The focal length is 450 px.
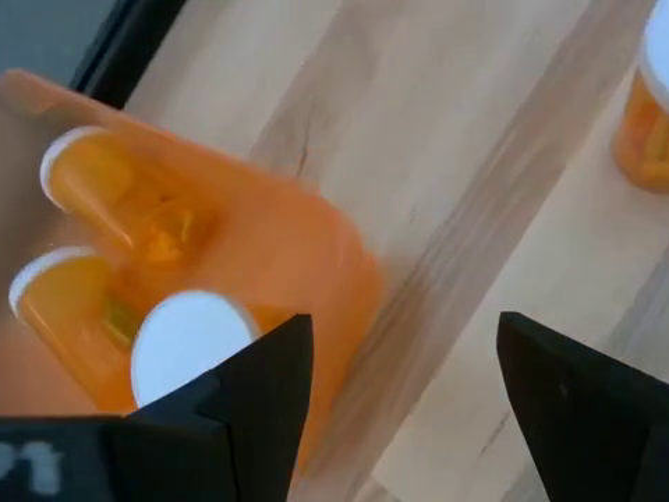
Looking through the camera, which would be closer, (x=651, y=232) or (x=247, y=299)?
(x=651, y=232)

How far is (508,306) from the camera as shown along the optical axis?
6.58 inches

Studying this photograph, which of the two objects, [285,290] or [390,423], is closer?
[390,423]

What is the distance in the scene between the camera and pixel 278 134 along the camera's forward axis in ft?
0.731

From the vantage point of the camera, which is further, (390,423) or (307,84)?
(307,84)

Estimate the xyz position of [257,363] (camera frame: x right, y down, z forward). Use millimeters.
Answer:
(-13, 19, 79)

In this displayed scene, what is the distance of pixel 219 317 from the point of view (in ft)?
0.438

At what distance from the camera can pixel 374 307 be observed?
18.7 centimetres

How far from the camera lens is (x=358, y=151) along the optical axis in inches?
8.02

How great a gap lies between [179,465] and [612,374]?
65mm

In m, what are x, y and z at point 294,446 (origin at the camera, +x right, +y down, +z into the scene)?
(-0.008, 0.039, 0.090)

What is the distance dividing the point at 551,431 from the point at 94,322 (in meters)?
0.197

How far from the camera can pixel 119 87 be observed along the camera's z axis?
0.264 m

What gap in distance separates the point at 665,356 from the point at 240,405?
0.149 m

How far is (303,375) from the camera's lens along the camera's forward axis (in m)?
0.094

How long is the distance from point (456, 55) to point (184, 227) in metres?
0.147

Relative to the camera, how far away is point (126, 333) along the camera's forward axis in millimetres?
215
